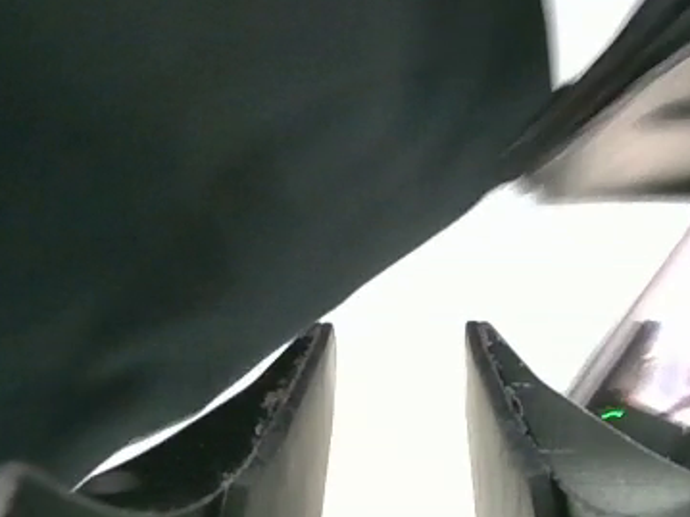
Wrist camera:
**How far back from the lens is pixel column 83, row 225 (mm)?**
158 mm

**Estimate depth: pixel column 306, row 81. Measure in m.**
0.193 m

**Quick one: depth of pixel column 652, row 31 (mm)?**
181 mm

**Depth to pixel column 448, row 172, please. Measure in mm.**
257 mm

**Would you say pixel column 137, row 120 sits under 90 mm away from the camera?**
no

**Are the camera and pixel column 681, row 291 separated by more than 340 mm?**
yes

